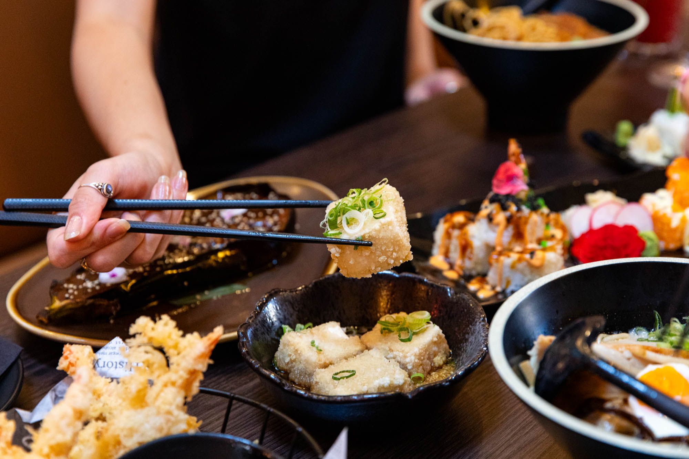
If you stretched a string from the black fluted bowl at column 364, row 313 straight to the grilled eggplant at column 177, row 262, how long would it be in mm? Digits only. 144
What's the 3D distance the gold-rimmed plate at column 202, row 311 to the agedashi tofu piece at column 361, row 376 in mm? Digits only. 158
Which is further into the scene, the gold-rimmed plate or the agedashi tofu piece at column 361, row 376? gold-rimmed plate
